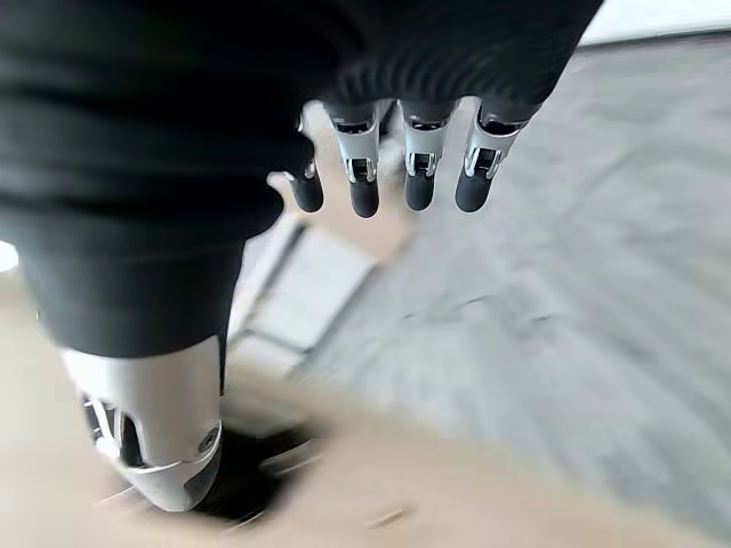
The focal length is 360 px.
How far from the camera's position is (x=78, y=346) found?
0.063 metres

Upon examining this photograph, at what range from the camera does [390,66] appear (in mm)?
70

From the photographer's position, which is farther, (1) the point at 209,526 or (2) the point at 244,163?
(1) the point at 209,526

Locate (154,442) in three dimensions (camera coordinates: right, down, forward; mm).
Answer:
(-46, 36, 87)

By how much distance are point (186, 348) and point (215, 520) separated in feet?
0.428

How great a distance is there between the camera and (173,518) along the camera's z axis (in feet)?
0.528

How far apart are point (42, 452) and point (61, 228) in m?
0.190

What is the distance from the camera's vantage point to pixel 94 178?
45mm

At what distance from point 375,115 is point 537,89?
0.209ft

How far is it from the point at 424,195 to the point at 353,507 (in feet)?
0.486

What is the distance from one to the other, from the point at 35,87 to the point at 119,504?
0.186 m

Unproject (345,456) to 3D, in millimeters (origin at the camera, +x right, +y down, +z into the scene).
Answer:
(-1, 75, 164)

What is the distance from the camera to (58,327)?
61 mm

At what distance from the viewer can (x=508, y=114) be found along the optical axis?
4.08 inches

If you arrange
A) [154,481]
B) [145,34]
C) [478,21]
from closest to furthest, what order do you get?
[145,34], [478,21], [154,481]

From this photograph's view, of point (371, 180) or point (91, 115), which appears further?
point (371, 180)

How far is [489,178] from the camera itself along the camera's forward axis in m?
0.160

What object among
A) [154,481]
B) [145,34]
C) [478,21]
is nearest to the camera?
[145,34]

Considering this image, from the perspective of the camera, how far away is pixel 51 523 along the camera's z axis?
0.162 meters

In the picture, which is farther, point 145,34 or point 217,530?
point 217,530

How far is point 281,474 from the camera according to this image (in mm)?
162

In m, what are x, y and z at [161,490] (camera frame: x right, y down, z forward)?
(-0.051, 0.054, 0.099)

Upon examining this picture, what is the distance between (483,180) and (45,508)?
0.248 m
